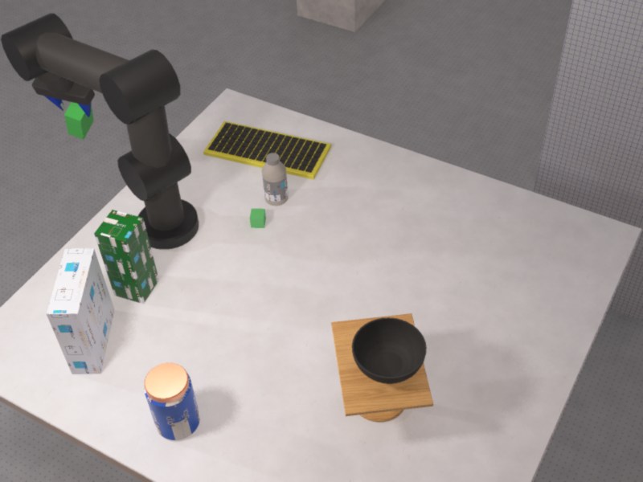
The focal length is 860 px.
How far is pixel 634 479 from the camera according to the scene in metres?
2.409

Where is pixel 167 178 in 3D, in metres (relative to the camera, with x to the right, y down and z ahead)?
(-0.332, -0.134, 1.849)

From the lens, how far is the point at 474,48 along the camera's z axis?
3845mm

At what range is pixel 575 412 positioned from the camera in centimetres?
256.0

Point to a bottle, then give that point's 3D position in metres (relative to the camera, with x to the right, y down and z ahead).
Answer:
(275, 181), at (-0.108, -0.140, 2.005)

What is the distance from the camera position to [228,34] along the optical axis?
13.071 feet

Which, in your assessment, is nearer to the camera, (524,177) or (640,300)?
(640,300)

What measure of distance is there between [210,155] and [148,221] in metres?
0.288

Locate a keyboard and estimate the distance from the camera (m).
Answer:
(264,142), 2.199 m

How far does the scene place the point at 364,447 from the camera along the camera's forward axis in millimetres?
1615

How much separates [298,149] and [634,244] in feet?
2.744

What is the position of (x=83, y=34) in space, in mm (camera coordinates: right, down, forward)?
(-1112, -965, 4016)

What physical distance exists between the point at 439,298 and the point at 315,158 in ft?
1.704

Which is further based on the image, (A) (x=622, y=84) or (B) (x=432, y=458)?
(A) (x=622, y=84)

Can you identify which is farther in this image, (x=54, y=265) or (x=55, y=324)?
(x=54, y=265)

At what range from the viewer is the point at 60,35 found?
1.826 metres

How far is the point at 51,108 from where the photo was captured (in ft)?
11.958

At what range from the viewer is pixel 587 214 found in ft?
6.600

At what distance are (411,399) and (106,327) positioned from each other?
67.0cm
